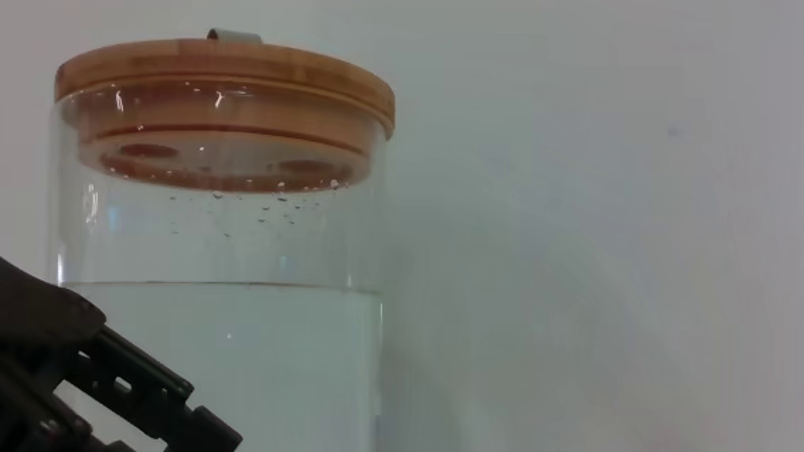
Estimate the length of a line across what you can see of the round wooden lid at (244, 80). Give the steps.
True span ≈ 13.3 cm
Edges: (69, 61), (394, 97)
Apparent span = √((394 - 69)² + (97 - 61)²) = 327 px
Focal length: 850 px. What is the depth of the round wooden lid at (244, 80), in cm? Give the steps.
Distance from the camera = focal length × true span / apparent span = 850 × 13.3 / 327 = 34.6 cm
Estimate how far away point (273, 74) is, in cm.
32.9
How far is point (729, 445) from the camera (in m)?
0.39
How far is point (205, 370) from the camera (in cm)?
33.0
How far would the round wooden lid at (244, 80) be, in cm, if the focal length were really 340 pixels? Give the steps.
Distance from the camera = focal length × true span / apparent span = 340 × 13.3 / 327 = 13.8 cm
